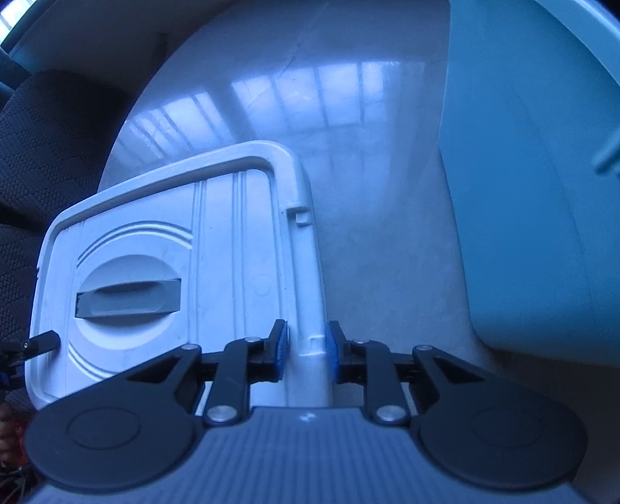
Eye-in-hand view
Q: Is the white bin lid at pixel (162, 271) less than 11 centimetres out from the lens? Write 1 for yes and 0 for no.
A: 0
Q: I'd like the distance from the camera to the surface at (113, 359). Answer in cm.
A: Approximately 15.3 centimetres.
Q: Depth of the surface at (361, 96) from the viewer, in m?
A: Approximately 0.247 metres.
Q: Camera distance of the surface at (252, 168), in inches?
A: Approximately 7.1 inches.
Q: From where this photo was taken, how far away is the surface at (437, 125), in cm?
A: Approximately 22.3 centimetres.
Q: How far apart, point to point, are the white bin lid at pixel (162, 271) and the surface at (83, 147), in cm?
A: Approximately 57.5 centimetres.
